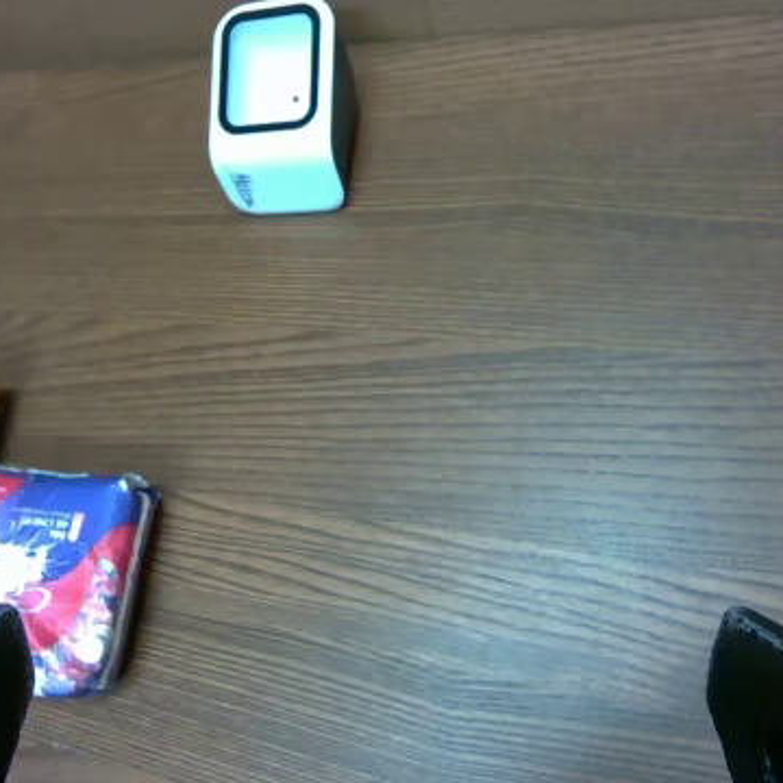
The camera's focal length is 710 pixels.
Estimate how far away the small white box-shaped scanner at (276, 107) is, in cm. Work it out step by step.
Actual size: about 10.0 cm
Opposite edges: (212, 107), (355, 107)
Apparent size = 355 - 212 = 143 px
Depth = focal length * actual size / apparent size = 710 * 10.0 / 143 = 49.7 cm
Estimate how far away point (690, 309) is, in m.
0.412
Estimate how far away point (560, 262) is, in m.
0.446
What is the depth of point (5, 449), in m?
0.512
